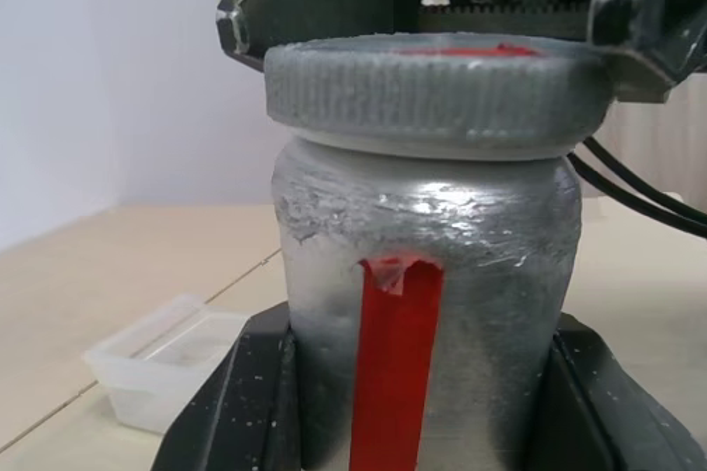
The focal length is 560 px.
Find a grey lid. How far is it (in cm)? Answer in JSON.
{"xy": [511, 94], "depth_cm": 5.7}
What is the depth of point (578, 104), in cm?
6.0
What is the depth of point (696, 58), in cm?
6.1
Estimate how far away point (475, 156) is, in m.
0.060
